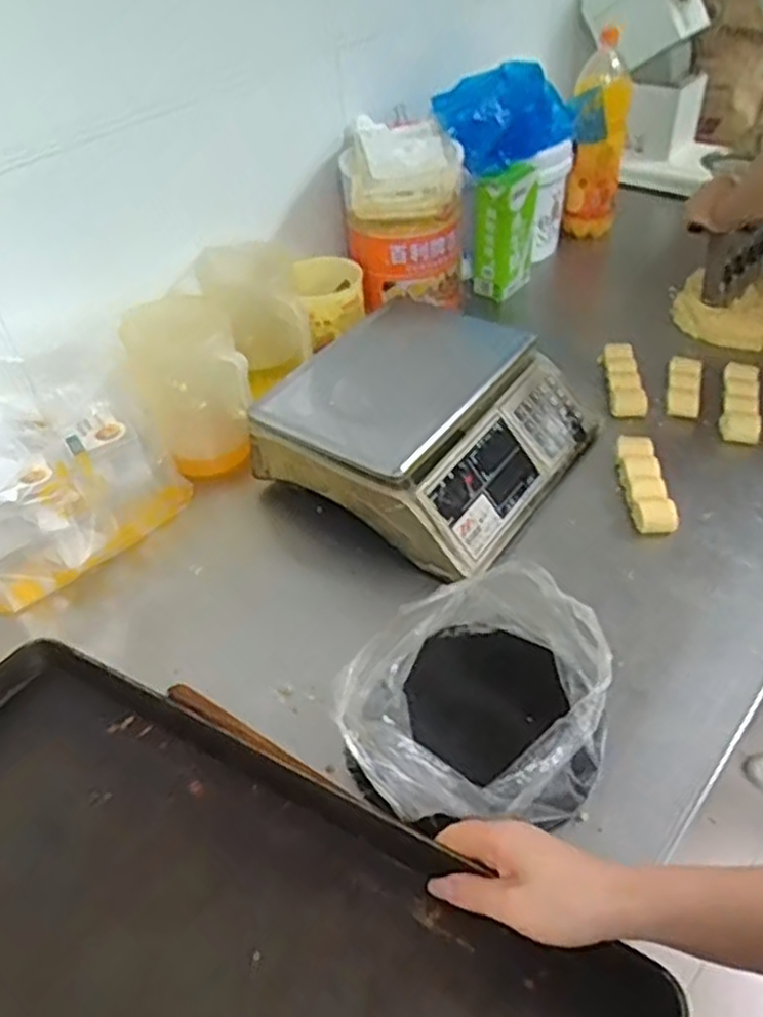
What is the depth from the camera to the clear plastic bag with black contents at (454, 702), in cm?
70.4
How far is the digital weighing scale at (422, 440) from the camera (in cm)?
96.0
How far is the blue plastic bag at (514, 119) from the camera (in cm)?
120.4
